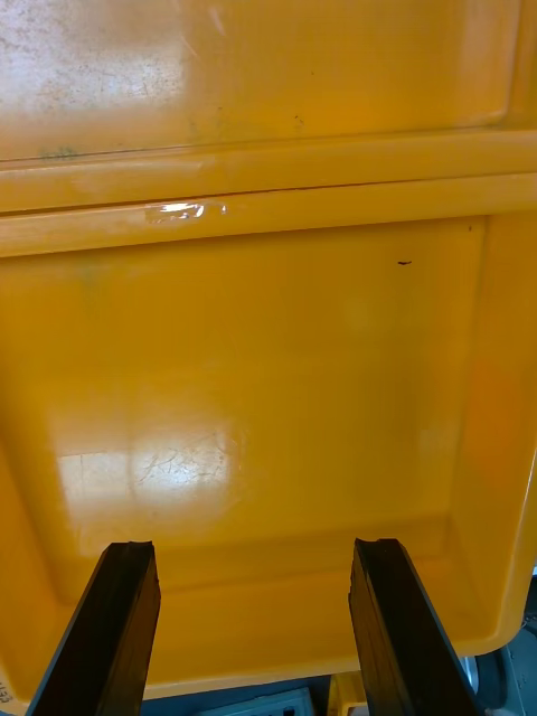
Input: how far is it pixel (x=449, y=539) to pixel (x=205, y=502)
Measure in cm. Answer in a sentence.
Output: Measured point to point, pixel (x=449, y=539) and pixel (x=205, y=502) are 19.0 centimeters apart.
Input: I'd like the distance from the camera to pixel (x=205, y=502). Measure in cm. Answer in a sentence.
Output: Pixel (x=205, y=502) sits 30.7 centimeters from the camera.
Input: how far away is pixel (x=449, y=539) from the camera in this shot
Measure in cm. Answer in a sentence.
Output: Seen from the camera, pixel (x=449, y=539) lies at a depth of 33.5 centimeters.
